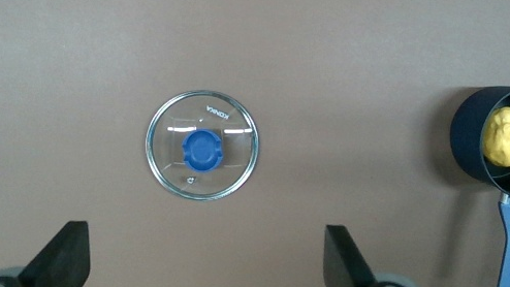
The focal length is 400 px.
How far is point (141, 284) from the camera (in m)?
0.624
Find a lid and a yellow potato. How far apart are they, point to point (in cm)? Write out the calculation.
Lid: pixel (202, 138), depth ≈ 56.9 cm
Yellow potato: pixel (505, 137), depth ≈ 59.6 cm
Difference across the image ≈ 45.2 cm
Depth difference = 59.6 - 56.9 = 2.7 cm
Total distance = √(difference across the image² + depth difference²) = √(45.2² + 2.7²) = 45.3 cm
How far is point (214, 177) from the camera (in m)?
0.626
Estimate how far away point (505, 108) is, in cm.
60.7
